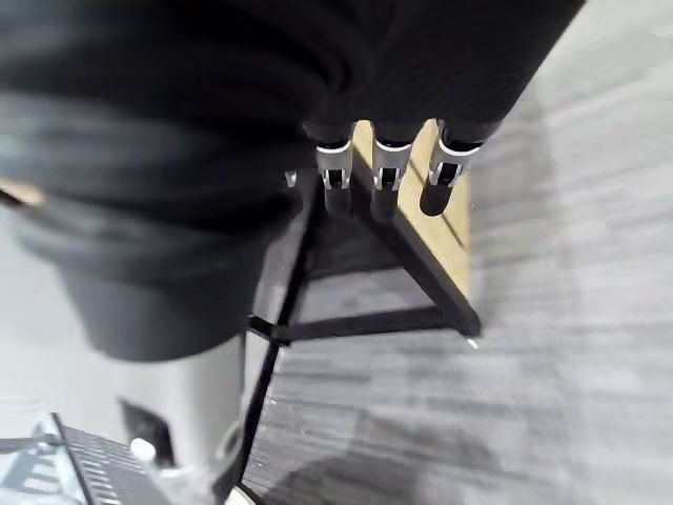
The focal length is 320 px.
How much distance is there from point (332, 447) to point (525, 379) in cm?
42.0

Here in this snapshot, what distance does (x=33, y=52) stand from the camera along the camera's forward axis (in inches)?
1.49

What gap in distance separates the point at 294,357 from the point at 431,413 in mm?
377

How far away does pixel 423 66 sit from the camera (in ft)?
0.208

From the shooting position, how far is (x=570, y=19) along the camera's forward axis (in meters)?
0.059

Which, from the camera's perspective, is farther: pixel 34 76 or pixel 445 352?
pixel 445 352

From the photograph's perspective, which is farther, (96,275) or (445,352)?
(445,352)

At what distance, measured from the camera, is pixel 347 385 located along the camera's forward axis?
2.435ft

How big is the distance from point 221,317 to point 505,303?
0.661m

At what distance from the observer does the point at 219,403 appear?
4.23 inches

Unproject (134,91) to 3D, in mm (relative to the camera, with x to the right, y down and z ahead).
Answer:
(-26, -23, 43)

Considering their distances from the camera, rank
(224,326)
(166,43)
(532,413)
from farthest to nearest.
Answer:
(532,413) → (224,326) → (166,43)

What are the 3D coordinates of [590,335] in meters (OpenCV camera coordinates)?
(0.437, 0.117, 0.528)

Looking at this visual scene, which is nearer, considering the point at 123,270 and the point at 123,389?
the point at 123,270

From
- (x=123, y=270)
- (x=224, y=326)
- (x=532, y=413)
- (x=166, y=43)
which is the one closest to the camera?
(x=166, y=43)

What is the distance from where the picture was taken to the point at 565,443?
489 millimetres

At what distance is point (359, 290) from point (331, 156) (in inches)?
28.04

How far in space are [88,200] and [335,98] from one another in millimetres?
50

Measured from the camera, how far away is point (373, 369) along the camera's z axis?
71.9cm

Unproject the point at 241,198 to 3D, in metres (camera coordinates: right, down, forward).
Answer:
(-0.017, -0.013, 0.060)

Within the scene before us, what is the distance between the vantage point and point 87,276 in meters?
0.060

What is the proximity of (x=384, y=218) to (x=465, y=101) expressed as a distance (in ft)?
0.398

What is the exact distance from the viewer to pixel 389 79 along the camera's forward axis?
65mm
